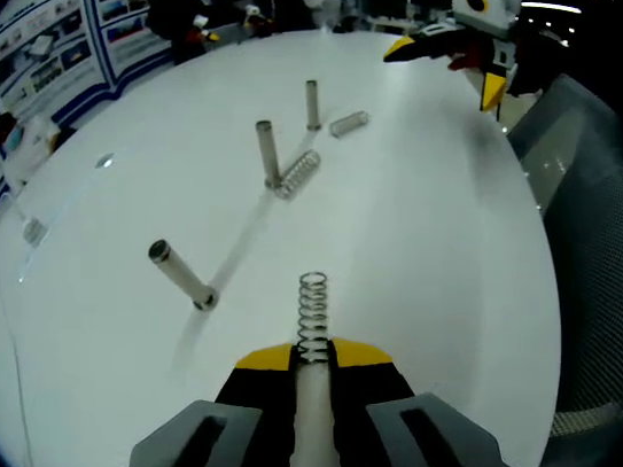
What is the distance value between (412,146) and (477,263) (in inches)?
5.65

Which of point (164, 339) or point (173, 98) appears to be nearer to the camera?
point (164, 339)

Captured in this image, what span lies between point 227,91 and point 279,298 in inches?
16.28

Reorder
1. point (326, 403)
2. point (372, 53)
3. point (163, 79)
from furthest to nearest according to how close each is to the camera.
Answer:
point (163, 79)
point (372, 53)
point (326, 403)

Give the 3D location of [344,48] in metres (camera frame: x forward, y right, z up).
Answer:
(0.618, 0.112, 0.598)

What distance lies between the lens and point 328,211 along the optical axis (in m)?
0.18

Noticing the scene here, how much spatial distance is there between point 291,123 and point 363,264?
201 millimetres

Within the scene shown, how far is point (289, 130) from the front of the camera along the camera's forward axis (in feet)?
0.85

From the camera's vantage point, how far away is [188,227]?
178 mm

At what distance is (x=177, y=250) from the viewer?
16.4 cm

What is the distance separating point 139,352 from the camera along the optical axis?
4.54 inches

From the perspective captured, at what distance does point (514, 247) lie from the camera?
14.8 cm

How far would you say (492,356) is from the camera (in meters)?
0.10

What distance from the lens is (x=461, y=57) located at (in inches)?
8.93

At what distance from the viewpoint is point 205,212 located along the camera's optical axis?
0.612ft

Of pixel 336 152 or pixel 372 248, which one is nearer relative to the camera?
pixel 372 248

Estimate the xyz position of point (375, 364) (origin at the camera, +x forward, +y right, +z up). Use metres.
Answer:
(0.083, 0.025, -0.051)

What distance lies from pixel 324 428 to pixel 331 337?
5.1cm

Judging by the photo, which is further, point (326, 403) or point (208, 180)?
point (208, 180)

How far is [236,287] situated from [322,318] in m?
0.06

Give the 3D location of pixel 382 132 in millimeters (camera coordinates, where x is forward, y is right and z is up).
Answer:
(249, 81, 113)

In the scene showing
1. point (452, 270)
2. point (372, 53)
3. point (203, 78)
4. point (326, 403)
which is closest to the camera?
point (326, 403)

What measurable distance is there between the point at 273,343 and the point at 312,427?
0.05m
